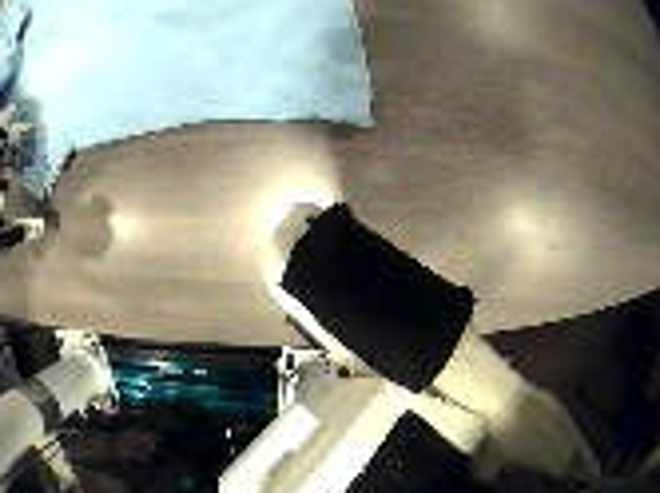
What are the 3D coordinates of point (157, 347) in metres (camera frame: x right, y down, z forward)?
(-0.269, 0.166, 0.407)

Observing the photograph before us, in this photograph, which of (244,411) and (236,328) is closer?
(236,328)

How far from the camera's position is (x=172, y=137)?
27.7 cm

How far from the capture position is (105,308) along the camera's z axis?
12.25 inches

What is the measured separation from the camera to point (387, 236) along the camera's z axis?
0.972 feet

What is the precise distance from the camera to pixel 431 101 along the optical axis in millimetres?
275

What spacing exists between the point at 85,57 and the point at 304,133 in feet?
0.958

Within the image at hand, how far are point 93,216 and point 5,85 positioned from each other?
10.75 inches

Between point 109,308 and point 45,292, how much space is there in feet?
0.452

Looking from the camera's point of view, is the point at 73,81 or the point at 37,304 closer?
the point at 73,81

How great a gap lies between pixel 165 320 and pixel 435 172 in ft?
1.091

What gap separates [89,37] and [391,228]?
0.418 meters

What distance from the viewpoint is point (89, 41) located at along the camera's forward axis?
0.811 feet

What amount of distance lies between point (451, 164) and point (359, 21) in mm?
156

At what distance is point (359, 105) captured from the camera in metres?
0.274

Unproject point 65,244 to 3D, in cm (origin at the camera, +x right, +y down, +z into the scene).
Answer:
(-34.8, -1.1, 29.6)

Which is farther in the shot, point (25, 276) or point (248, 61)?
point (25, 276)

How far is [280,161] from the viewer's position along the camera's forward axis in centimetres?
28.4

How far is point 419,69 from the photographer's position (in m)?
0.269

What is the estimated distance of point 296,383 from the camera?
40.3 cm

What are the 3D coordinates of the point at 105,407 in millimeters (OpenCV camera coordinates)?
(-426, 332, 429)
